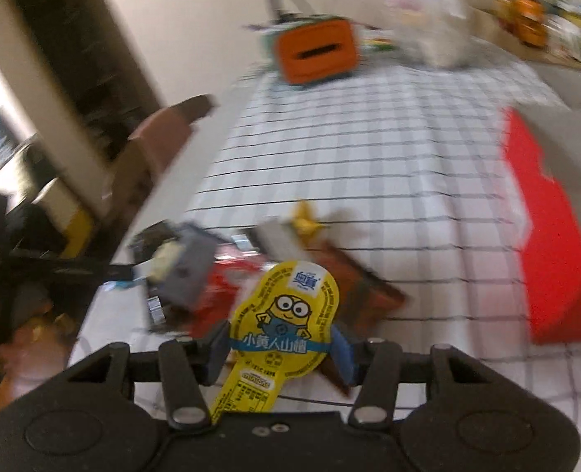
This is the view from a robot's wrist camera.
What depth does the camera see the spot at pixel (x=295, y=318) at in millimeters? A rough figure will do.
139 mm
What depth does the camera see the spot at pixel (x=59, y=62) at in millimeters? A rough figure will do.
1954 mm
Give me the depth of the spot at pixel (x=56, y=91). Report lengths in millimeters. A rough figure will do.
1467 mm
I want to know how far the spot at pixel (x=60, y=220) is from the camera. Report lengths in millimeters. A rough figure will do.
1452 mm
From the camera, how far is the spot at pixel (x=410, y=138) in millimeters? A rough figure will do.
412 mm
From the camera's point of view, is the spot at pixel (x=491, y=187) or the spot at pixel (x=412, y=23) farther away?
the spot at pixel (x=412, y=23)
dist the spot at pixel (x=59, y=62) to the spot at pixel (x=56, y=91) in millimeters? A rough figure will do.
1042 mm
